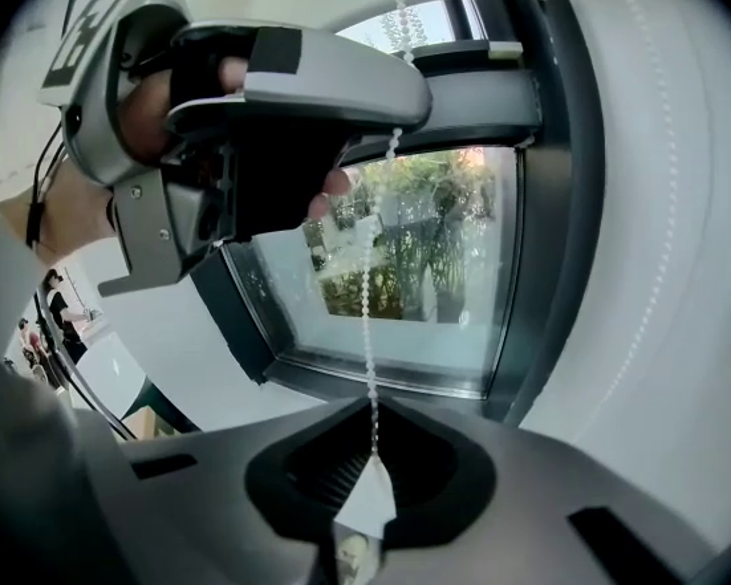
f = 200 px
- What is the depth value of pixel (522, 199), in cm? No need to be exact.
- approx. 22 cm
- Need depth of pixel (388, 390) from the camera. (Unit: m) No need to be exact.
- approx. 0.53 m
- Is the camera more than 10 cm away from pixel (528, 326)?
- yes
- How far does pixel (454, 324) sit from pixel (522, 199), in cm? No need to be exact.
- approx. 30 cm
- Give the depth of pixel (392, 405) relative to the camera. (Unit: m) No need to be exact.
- approx. 0.09 m
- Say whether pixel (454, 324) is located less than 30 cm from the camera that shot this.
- no
